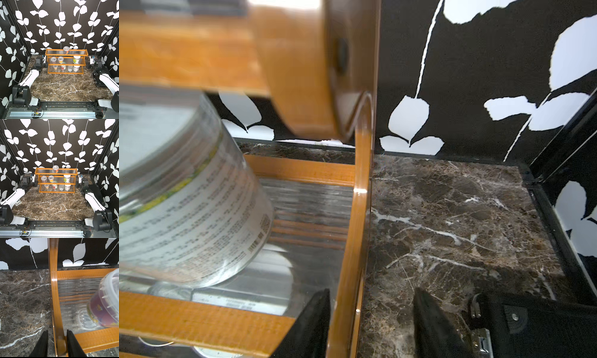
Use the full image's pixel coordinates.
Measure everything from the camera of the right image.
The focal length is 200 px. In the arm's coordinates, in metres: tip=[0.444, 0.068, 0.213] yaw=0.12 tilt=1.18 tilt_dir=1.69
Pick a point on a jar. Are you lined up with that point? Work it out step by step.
Jar: pixel (161, 192)
Where the gripper would land, going straight down: (367, 342)
Offset right in the image ≈ -0.085 m
Offset up in the image ≈ 0.025 m
Image right, in the arm's axes = (cos(yaw), sin(yaw)) = (cos(0.12), sin(0.12)) = (0.993, 0.120)
Image up, in the arm's axes = (-sin(yaw), cos(yaw)) = (-0.120, 0.993)
Move = offset right × image right + offset up × image up = -0.085 × (0.993, 0.120) + 0.025 × (-0.120, 0.993) = (-0.087, 0.015) m
Goal = tip + move = (0.444, 0.068) + (-0.087, 0.015) = (0.357, 0.083) m
Distance to move = √((-0.087)² + 0.015²) = 0.088 m
Lined up (within 0.02 m)? 0.088 ≥ 0.02, so no
